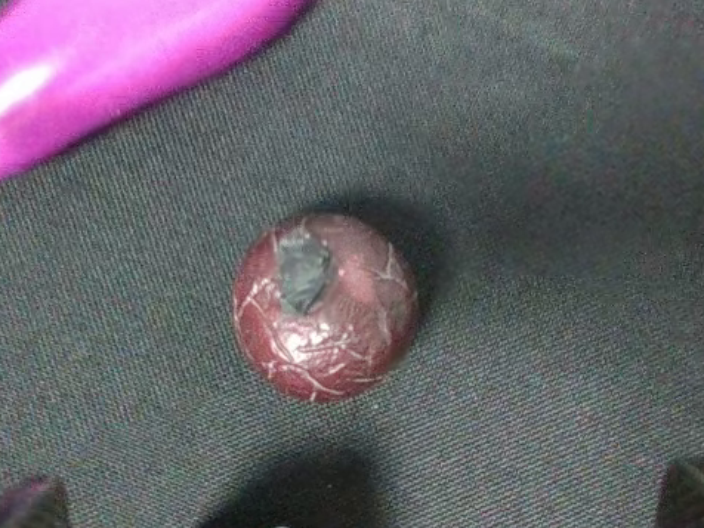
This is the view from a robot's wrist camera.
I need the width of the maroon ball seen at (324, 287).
5.4 cm.
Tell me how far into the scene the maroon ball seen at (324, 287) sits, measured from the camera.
25.1 cm.
